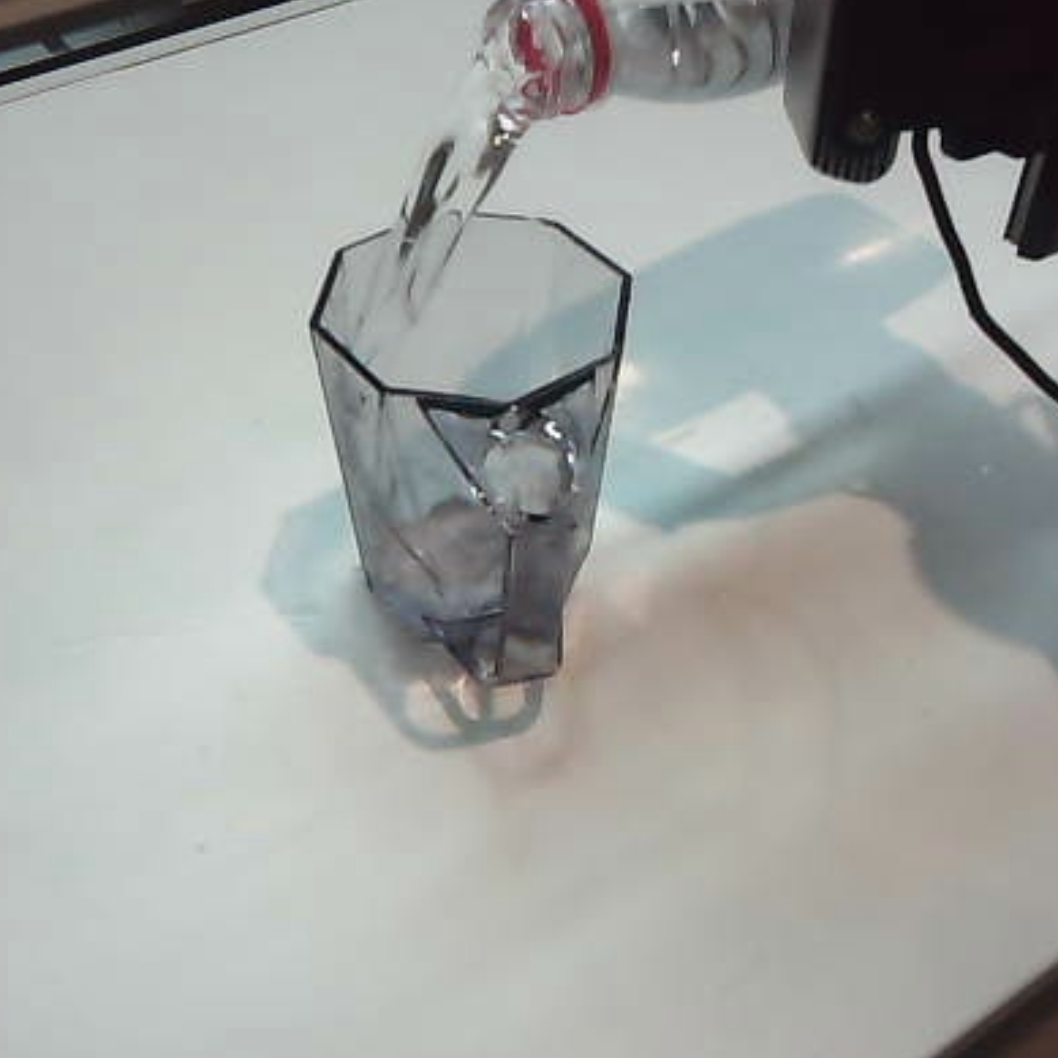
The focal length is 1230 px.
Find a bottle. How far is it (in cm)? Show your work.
Pixel: (577, 44)
Edges: (488, 51), (784, 51)
Span in pixels = 784 − 488 = 296 px
True span ≈ 7.7 cm
Distance from the camera = focal length × true span ÷ span in pixels = 1230 × 7.7 ÷ 296 = 32.0 cm
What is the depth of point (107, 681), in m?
0.365
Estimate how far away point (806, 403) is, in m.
0.441
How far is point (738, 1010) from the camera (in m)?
0.300
